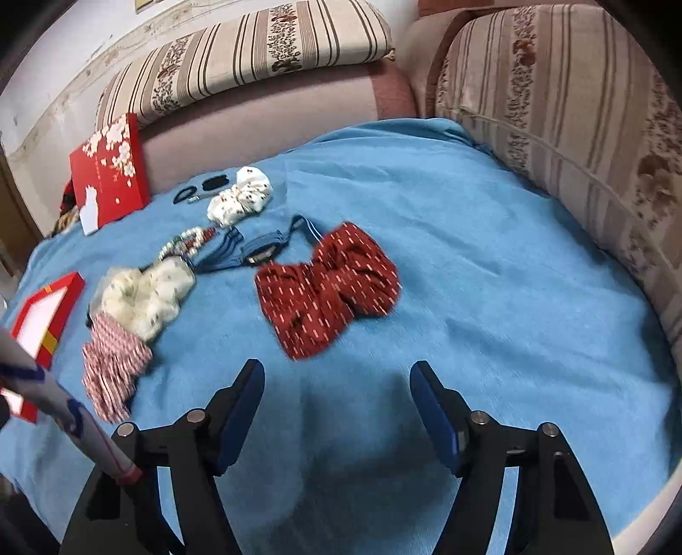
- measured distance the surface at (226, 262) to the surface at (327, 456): 20.5 cm
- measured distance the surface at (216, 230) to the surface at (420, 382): 29.2 cm
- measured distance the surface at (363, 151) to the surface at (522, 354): 38.6 cm
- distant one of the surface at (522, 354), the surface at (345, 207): the surface at (345, 207)
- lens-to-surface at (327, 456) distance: 12.2 cm
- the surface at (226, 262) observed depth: 25.0 cm
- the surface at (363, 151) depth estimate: 39.1 cm
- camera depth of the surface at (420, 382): 10.1 cm
